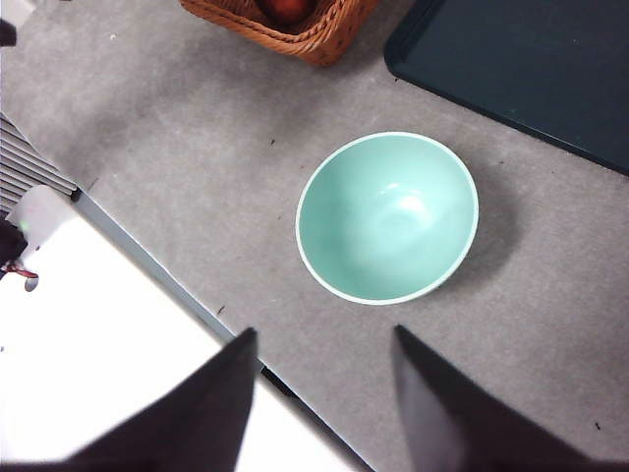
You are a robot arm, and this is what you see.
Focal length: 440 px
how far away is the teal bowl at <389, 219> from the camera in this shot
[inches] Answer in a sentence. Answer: The z-distance from the camera to the teal bowl at <389, 219> is 13.4 in.
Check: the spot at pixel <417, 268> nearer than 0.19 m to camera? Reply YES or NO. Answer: NO
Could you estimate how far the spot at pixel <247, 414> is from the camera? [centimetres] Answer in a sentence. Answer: Relative to the camera, the spot at pixel <247, 414> sits at a depth of 11.0 cm.
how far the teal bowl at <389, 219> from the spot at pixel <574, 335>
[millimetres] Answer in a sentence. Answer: Measured point to point, the teal bowl at <389, 219> and the spot at pixel <574, 335> are 143 mm apart.
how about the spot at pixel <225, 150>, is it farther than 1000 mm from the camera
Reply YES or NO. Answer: NO
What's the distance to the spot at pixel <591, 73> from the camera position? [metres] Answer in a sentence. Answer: From where the picture was taken, the spot at pixel <591, 73> is about 0.320 m away.
